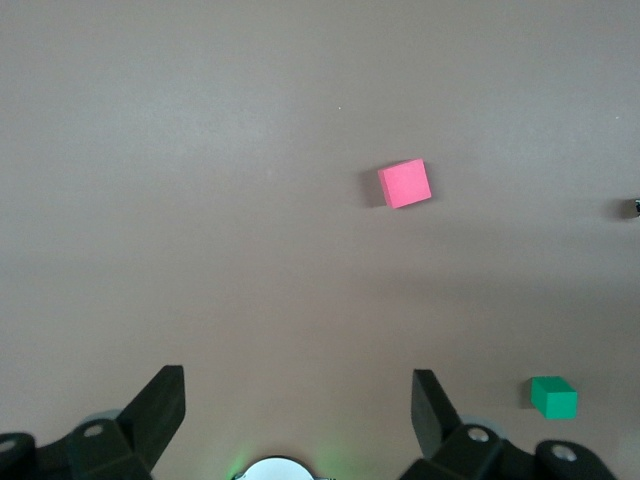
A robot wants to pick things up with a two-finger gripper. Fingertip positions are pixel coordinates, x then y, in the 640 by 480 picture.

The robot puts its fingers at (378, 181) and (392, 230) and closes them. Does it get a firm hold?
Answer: No

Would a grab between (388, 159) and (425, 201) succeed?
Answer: Yes

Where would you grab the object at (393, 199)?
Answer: [[377, 191], [428, 175]]

